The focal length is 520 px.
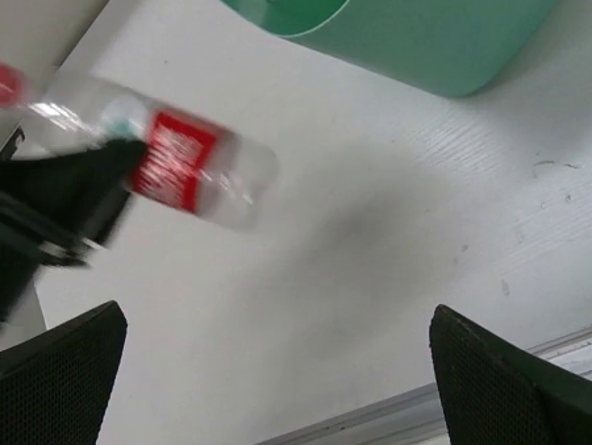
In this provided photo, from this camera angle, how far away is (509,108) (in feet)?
1.532

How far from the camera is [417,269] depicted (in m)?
0.521

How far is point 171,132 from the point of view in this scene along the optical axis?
35.8cm

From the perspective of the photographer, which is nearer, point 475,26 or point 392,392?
point 475,26

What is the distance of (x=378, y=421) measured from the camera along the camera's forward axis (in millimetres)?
547

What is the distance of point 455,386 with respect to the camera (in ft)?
0.401

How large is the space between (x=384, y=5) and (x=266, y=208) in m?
0.376

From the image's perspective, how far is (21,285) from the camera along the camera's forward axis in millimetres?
344

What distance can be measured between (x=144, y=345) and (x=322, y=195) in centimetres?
39.9

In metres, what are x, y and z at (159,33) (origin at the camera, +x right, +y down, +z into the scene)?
(-0.195, -0.270, 0.753)

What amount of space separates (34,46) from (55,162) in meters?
0.639

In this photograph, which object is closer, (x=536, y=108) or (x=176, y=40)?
(x=536, y=108)

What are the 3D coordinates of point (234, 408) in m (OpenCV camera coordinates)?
(-0.082, 0.249, 0.674)

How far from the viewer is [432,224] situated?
512 millimetres

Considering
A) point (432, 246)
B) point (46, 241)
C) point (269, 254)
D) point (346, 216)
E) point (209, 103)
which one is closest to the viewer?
point (46, 241)

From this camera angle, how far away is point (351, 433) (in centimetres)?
56.7

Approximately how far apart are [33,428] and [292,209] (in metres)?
0.522

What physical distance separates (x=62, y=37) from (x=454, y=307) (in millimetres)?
758

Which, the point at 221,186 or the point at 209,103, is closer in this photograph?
the point at 221,186

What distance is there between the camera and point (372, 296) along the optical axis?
0.551 meters

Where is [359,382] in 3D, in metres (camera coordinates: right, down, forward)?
(0.071, 0.177, 0.561)

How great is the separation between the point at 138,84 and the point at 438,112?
0.474 m

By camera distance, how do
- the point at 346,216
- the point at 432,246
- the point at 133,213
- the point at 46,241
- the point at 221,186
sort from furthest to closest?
the point at 133,213
the point at 346,216
the point at 432,246
the point at 221,186
the point at 46,241
